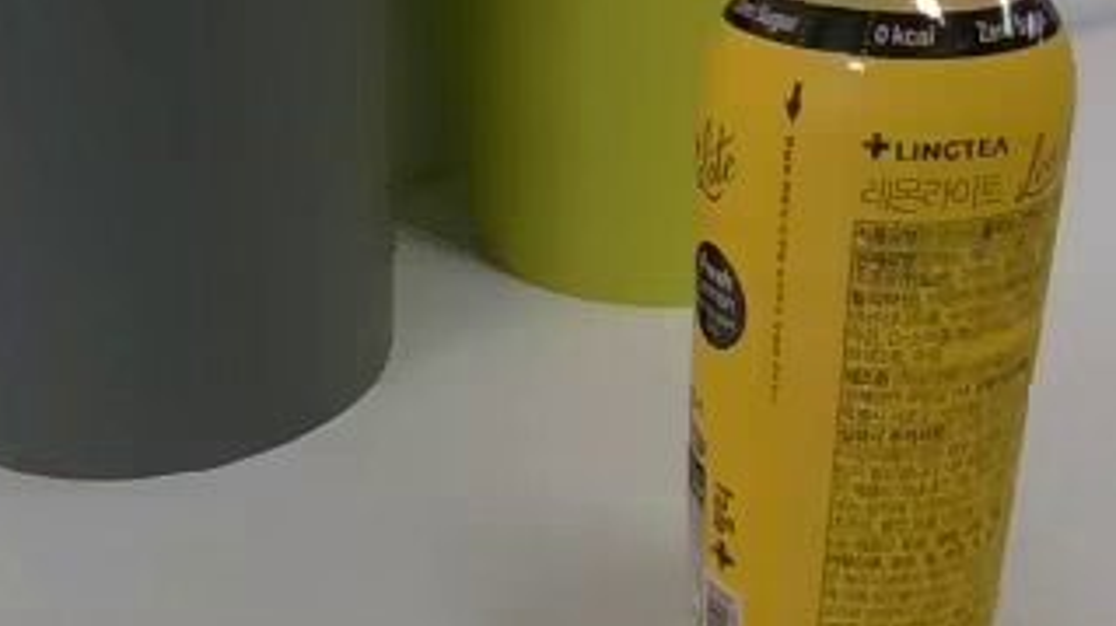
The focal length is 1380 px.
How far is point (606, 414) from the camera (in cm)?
43.5
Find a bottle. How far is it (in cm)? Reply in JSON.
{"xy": [883, 148], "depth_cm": 20.9}
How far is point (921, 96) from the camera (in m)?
0.206
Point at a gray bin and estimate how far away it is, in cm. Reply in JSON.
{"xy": [96, 15], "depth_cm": 33.5}
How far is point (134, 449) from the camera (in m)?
0.409
